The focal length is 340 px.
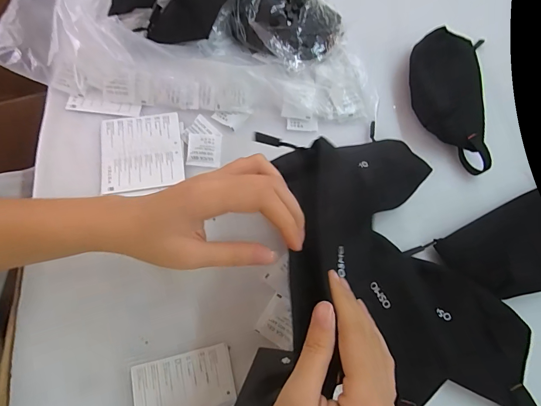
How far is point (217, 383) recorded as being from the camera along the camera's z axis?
12.47 inches

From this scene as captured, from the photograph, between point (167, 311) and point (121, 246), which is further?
point (167, 311)

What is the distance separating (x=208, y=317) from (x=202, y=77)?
271 mm

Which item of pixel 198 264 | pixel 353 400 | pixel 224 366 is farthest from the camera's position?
pixel 224 366

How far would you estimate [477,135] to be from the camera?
411 mm

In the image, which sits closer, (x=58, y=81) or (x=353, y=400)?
(x=353, y=400)

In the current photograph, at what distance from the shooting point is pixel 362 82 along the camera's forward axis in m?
0.447

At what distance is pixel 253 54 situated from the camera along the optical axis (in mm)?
460

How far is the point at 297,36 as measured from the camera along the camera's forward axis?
431mm

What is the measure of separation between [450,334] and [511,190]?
0.206m

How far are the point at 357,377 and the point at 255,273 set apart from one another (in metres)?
0.181

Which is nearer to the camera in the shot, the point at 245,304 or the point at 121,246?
the point at 121,246

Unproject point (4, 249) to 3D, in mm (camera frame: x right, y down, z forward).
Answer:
(-207, 36, 263)

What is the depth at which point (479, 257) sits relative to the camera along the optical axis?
36.7cm

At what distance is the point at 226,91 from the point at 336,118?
0.470ft

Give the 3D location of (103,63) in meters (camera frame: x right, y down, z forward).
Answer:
(-0.199, -0.167, 0.403)

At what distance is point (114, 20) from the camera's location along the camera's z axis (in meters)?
0.375

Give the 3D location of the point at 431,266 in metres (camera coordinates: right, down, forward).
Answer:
(0.167, 0.066, 0.351)

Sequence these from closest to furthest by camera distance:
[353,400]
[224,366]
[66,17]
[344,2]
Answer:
[353,400] → [224,366] → [66,17] → [344,2]

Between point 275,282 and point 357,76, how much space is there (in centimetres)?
29.1

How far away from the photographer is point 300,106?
420 mm

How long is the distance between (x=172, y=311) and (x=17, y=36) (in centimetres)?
37.7

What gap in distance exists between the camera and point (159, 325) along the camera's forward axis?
12.89 inches
